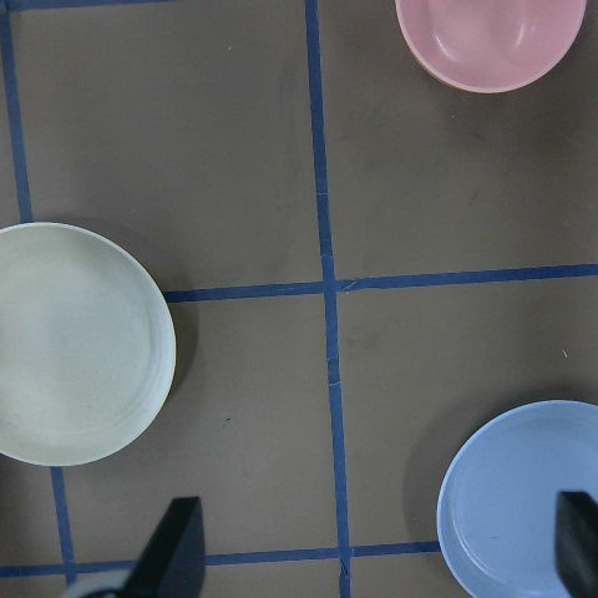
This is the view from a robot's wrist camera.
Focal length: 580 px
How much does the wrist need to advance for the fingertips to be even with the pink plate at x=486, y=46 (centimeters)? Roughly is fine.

Roughly 32 cm.

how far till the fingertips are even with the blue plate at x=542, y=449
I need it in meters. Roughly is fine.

0.33 m from the fingertips.

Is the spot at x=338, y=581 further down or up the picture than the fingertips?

In the picture, the spot at x=338, y=581 appears further down.

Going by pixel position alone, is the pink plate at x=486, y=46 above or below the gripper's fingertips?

The pink plate at x=486, y=46 appears above the gripper's fingertips in the image.

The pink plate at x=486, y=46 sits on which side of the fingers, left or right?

right

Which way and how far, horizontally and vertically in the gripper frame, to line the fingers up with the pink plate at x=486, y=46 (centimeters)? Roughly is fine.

It's 11 cm right and 23 cm up.

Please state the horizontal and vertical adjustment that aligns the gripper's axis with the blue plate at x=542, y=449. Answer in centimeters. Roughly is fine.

Go 17 cm right and 10 cm down.

